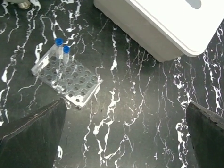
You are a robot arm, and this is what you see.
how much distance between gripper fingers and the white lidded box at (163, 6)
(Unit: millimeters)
315 mm.
